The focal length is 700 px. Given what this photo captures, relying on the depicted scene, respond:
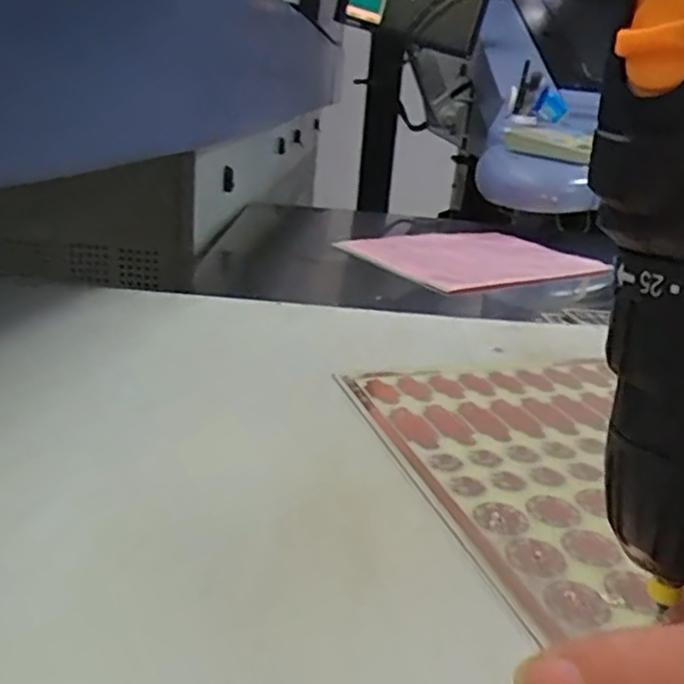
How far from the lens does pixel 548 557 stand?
0.668 feet

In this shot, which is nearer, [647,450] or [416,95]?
[647,450]

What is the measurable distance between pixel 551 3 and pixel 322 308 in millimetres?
1797

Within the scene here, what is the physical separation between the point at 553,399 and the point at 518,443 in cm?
5.3

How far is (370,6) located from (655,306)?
1370mm

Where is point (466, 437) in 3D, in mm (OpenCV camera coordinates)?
(48, 37, 270)

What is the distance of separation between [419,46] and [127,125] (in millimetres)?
837

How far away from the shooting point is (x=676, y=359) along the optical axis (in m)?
0.13

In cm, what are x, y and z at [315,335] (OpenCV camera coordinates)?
(-1.6, -0.4, 43.2)

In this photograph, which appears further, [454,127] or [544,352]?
[454,127]

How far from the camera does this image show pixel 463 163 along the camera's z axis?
2.33 meters

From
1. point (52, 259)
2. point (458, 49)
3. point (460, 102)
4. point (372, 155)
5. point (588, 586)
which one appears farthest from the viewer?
point (372, 155)

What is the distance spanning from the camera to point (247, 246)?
1.02 m

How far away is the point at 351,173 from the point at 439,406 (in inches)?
81.46

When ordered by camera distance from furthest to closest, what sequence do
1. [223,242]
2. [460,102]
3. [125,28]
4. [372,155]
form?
[372,155] → [460,102] → [223,242] → [125,28]

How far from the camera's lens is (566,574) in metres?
0.20

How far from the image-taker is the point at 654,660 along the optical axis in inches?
4.36

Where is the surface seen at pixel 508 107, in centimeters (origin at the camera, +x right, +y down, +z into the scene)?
(29.9, -42.1, 125.3)

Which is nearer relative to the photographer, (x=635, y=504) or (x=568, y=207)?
(x=635, y=504)

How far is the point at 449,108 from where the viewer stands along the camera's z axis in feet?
5.48

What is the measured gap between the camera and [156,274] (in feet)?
2.70

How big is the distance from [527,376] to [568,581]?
14.9 cm

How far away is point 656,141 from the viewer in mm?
122
